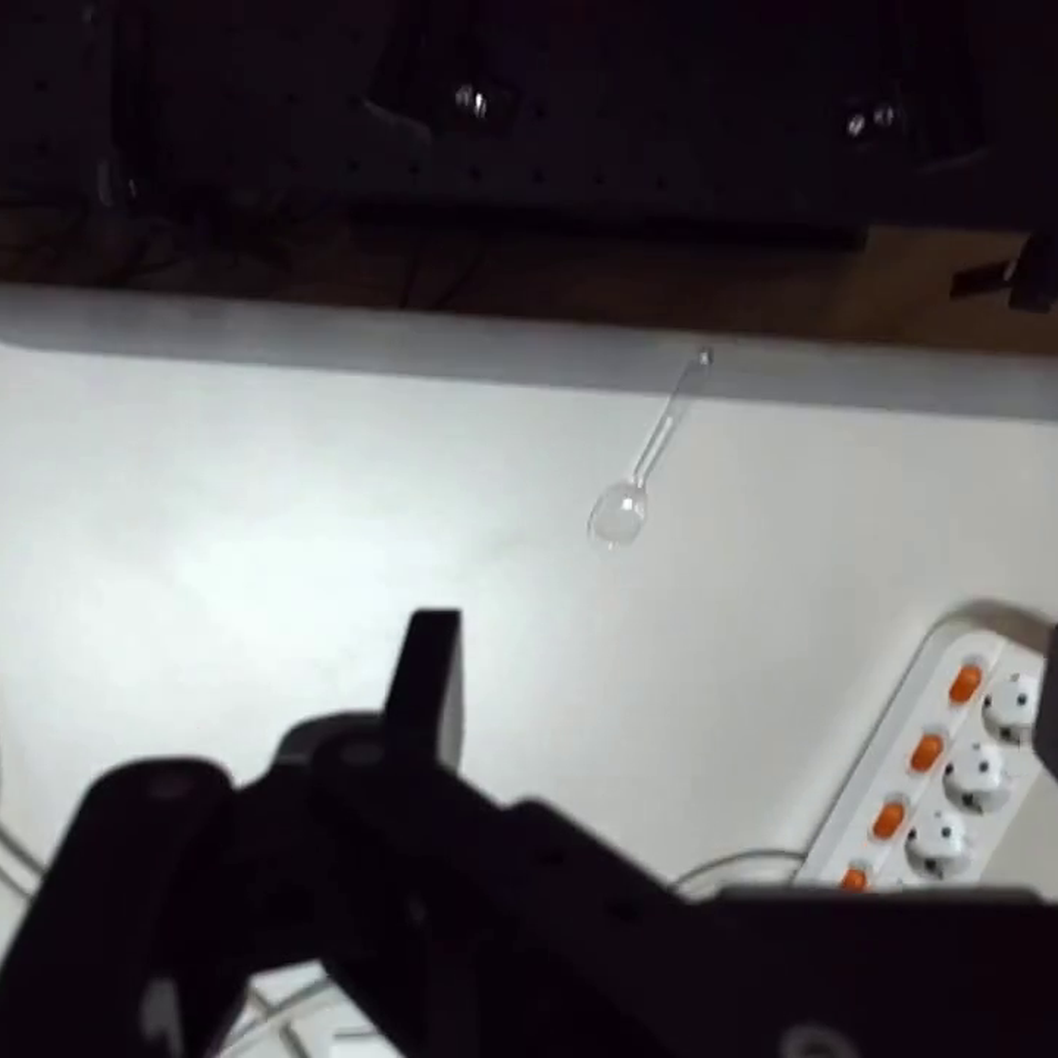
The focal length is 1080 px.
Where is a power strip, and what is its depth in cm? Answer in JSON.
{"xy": [944, 773], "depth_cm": 57.4}
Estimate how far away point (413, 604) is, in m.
0.599
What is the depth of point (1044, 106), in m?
0.522
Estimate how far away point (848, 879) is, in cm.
58.3
